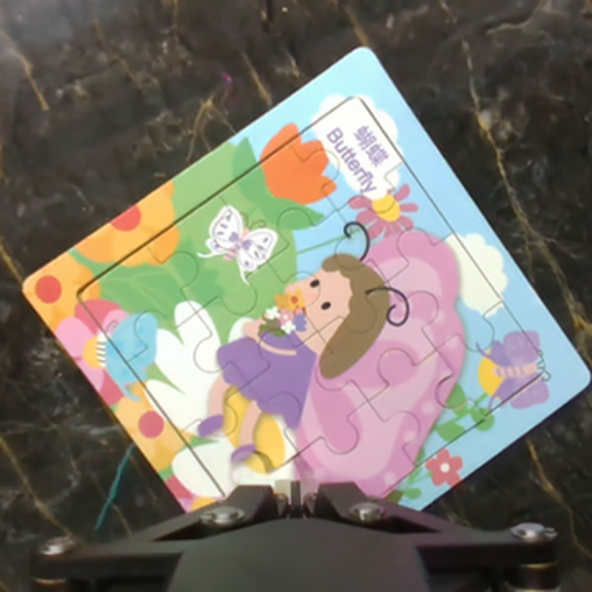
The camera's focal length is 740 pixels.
1. Looking at the picture, what's the actual width of the puzzle? No need to be exact.
Something like 15 centimeters.
